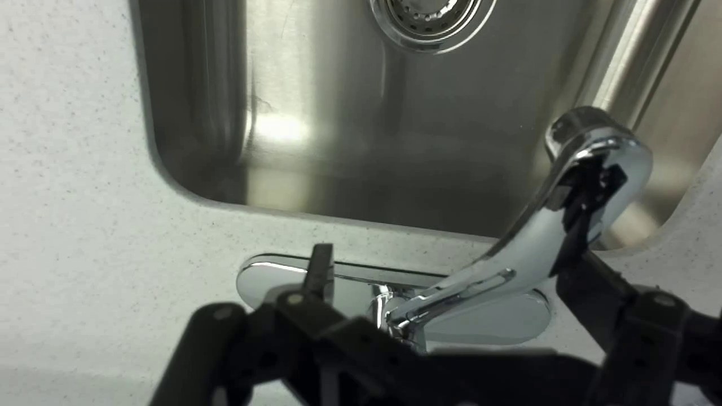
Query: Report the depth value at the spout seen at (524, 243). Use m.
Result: The estimated depth of the spout seen at (524, 243) from the camera is 0.157 m.
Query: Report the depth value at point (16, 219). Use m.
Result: The estimated depth of point (16, 219) from the camera is 0.316 m.
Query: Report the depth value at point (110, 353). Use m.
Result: The estimated depth of point (110, 353) from the camera is 0.388 m.
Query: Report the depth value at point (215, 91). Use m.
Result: The estimated depth of point (215, 91) from the camera is 0.396 m.
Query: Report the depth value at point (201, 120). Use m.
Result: The estimated depth of point (201, 120) from the camera is 0.389 m.
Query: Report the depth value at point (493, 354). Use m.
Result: The estimated depth of point (493, 354) from the camera is 0.097 m.
